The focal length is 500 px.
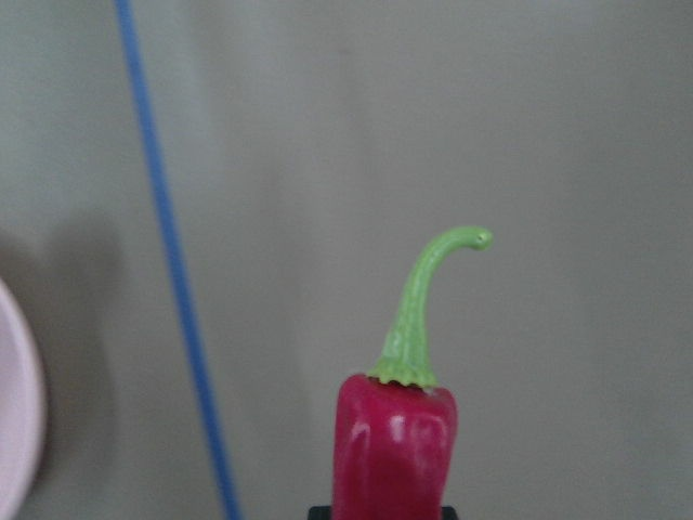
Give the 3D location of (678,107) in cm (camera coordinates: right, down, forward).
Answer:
(16.5, -7.7, 24.9)

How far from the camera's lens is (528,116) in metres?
0.261

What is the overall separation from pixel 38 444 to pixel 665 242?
353 mm

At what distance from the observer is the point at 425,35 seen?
0.270 metres

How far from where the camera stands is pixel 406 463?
104mm

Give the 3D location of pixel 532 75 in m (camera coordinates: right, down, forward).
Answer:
(0.096, -0.097, 0.261)

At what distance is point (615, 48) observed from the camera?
25.4cm

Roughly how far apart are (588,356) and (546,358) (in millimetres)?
20

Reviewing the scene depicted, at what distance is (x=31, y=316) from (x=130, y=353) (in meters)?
0.067

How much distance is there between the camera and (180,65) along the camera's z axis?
0.947 ft

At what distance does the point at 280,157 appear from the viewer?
280 millimetres

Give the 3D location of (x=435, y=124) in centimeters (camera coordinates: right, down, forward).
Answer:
(4.8, -7.4, 26.8)

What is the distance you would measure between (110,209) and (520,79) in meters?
0.237

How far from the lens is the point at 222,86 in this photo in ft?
0.934

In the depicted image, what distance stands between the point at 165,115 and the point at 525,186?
20.4 centimetres

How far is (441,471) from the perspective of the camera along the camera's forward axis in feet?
0.352

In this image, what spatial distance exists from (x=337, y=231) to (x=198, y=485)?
0.164 meters

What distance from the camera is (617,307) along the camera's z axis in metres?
0.249

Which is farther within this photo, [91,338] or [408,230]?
[91,338]

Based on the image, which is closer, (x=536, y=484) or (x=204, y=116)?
(x=536, y=484)

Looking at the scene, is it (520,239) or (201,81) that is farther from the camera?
(201,81)
